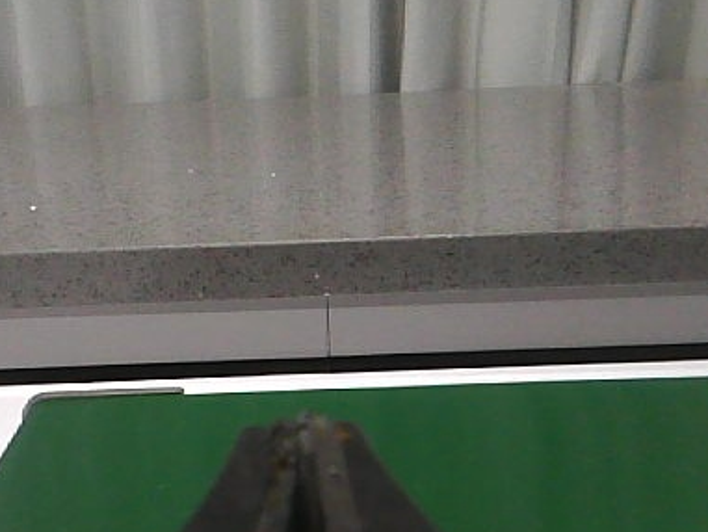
Input: In this picture, how far from the camera is the spot at (487, 328), in cm? Number only.
Output: 63.1
Input: Please compute the straight-line distance between the spot at (487, 328) and the spot at (588, 417). Measure in cm. Number only.
Output: 20.9
Input: What is the distance between the camera and the spot at (482, 227), in cm? Number only.
Output: 61.5
